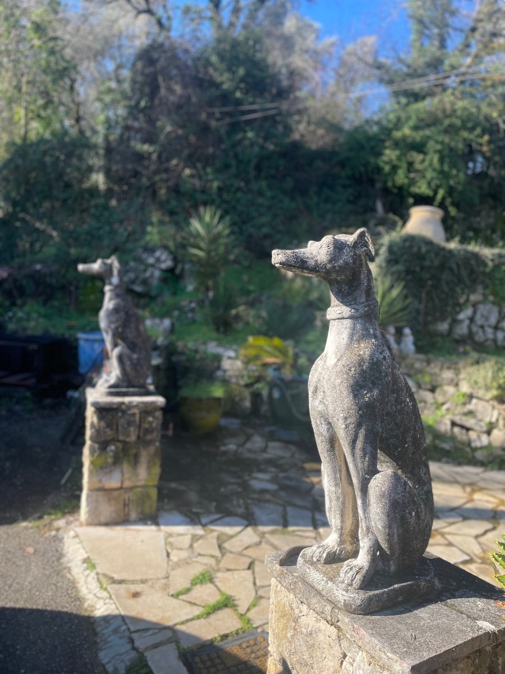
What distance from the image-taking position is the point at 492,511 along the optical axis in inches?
193

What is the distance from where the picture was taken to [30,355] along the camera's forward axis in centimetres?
884

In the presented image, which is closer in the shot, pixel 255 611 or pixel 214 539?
pixel 255 611

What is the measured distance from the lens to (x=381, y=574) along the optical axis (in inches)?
73.3

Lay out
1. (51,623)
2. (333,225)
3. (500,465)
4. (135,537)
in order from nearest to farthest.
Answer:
(51,623), (135,537), (500,465), (333,225)

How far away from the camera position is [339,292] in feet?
6.35

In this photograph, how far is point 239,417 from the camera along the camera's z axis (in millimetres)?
7746

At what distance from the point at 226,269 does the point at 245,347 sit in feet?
13.6

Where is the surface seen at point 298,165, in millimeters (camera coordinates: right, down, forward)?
(1222, -4512, 13000)

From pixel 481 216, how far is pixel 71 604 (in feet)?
40.6

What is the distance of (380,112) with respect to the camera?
13398 millimetres

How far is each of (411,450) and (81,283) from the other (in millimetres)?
10360

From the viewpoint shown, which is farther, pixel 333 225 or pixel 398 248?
pixel 333 225

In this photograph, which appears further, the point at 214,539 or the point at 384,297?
the point at 384,297

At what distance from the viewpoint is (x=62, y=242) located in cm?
1158

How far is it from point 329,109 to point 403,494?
562 inches

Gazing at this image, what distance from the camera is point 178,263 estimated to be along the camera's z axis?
36.4 ft

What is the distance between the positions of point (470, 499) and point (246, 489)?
2362 mm

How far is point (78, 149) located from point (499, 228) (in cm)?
1055

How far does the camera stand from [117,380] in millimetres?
4523

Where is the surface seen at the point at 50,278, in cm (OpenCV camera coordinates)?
(-450, -129, 1095)

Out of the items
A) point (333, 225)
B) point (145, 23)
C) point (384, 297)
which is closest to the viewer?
point (384, 297)

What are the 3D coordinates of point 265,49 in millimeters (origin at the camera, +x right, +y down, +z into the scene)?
(340, -7406, 12703)
